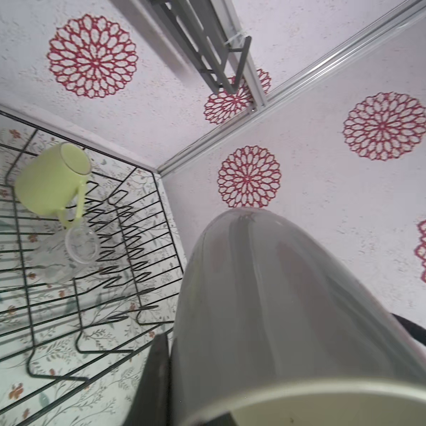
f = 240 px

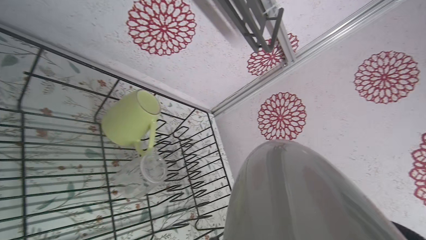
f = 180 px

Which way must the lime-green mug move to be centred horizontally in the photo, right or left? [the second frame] Right.
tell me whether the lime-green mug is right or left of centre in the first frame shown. Left.
